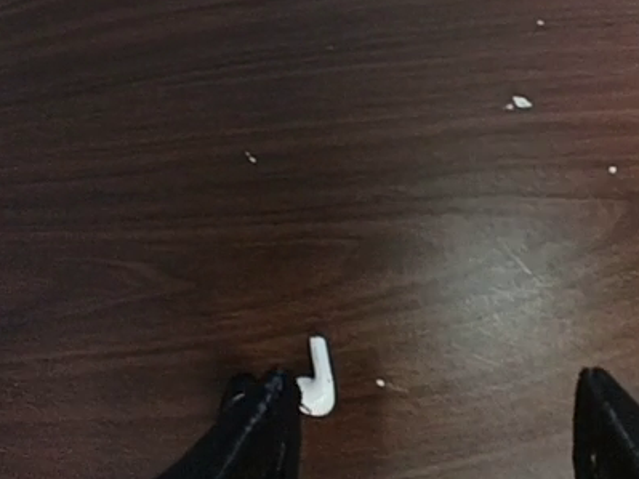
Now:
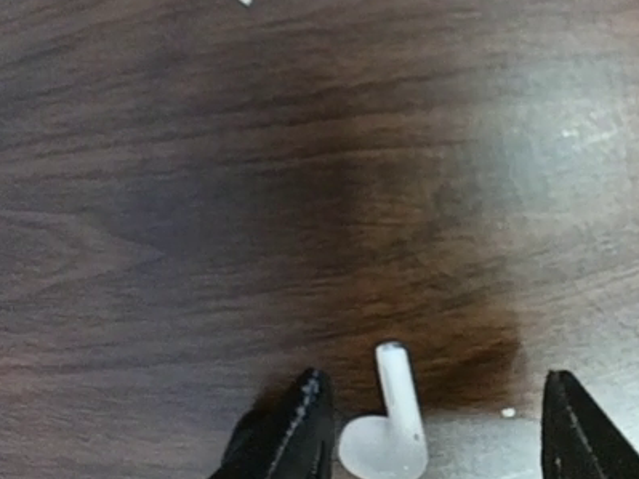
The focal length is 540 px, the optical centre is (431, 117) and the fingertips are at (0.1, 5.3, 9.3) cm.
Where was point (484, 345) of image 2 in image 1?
[367, 342]
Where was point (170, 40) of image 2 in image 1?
[209, 176]
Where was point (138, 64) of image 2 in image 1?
[189, 186]
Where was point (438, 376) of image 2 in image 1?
[341, 358]
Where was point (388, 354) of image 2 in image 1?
[316, 343]
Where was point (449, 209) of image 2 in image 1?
[353, 269]
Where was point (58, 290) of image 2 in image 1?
[123, 306]
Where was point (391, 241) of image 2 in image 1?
[320, 284]
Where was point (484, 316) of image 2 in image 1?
[368, 326]
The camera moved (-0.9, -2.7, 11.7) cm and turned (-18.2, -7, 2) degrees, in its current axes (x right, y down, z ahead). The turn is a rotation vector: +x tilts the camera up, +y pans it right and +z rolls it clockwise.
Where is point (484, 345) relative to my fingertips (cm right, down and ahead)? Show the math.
In image 1: (367, 342)
Lens distortion: large, but it has little effect on this depth
Corrected for the turn = (367, 342) rotated by (18.2, 7, -2) degrees = (440, 159)
Disparity in y = 159 − 345 = -186 px
Pixels from centre = 159 − 117 = 42 px
Depth = (focal length × move down − pixels from centre × move ahead) / disparity = (540 × (-2.7) − 42 × 11.7) / (-186) = (-1458 − 491.4) / (-186) = -1949.4 / (-186) = 10.5 cm
Right of the camera ≈ 1.1 cm
Down from the camera ≈ 4.7 cm
From the fingertips = (right, down, depth) − fingertips = (1.1, 4.7, 10.5) − (0.1, 5.3, 9.3) = (1.0, -0.6, 1.2) cm
Between the fingers? maybe
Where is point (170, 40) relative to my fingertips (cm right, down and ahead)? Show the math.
In image 1: (209, 176)
Lens distortion: large, but it has little effect on this depth
Corrected for the turn = (209, 176) rotated by (18.2, 7, -2) degrees = (280, 10)
Disparity in x = 280 − 170 = 110 px
Pixels from centre = 280 − 431 = -151 px
Depth = (focal length × move right − pixels from centre × move ahead) / disparity = (540 × (-0.9) − (-151) × 11.7) / 110 = (-486 − (-1766.7)) / 110 = 1280.7 / 110 = 11.6 cm
Right of the camera ≈ -6.1 cm
Down from the camera ≈ -1.8 cm
From the fingertips = (right, down, depth) − fingertips = (-6.1, -1.8, 11.6) − (0.1, 5.3, 9.3) = (-6.2, -7.1, 2.3) cm
Between the fingers? no
